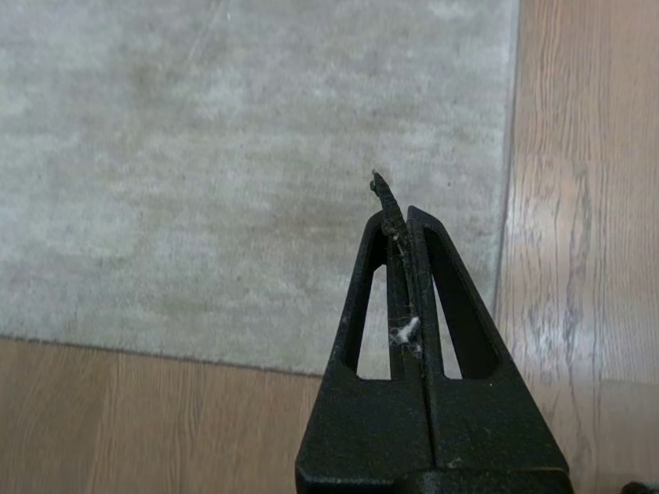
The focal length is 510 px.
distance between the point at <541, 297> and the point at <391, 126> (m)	0.310
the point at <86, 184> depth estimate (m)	0.728
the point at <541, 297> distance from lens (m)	0.664
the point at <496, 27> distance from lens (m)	0.736
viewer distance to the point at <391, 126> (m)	0.715
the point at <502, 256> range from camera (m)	0.679
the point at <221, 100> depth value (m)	0.739
